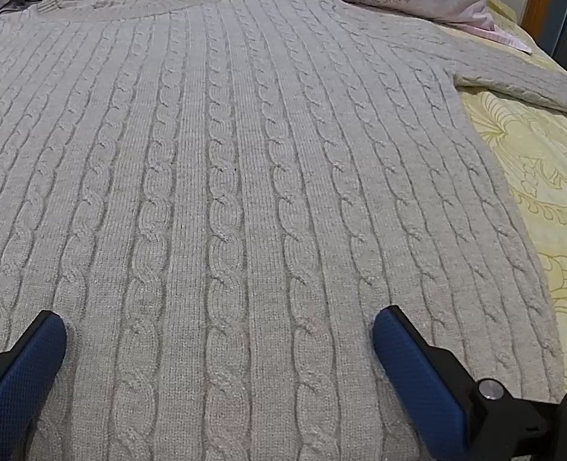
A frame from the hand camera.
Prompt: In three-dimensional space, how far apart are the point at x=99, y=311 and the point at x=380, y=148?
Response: Around 14.5 cm.

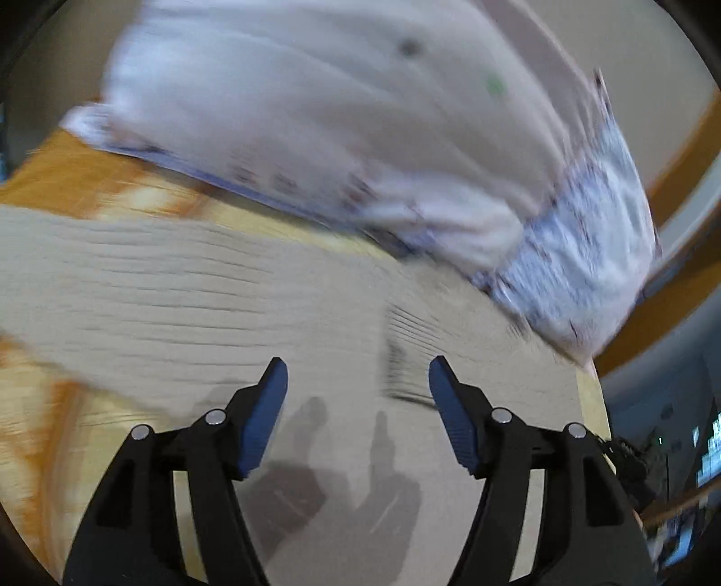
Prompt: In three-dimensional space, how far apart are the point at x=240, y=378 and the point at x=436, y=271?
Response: Around 21.8 cm.

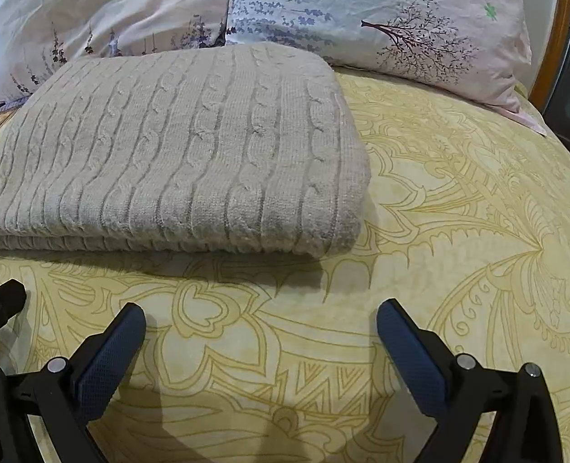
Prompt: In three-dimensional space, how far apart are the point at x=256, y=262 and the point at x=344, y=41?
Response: Around 25.2 cm.

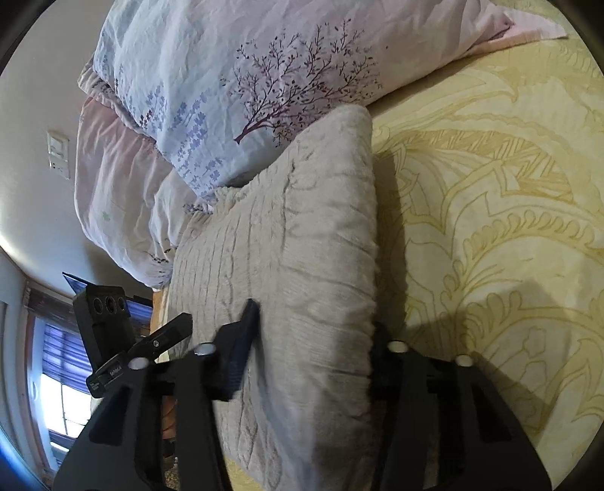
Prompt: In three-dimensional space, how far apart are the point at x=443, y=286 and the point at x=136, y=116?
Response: Around 36.7 cm.

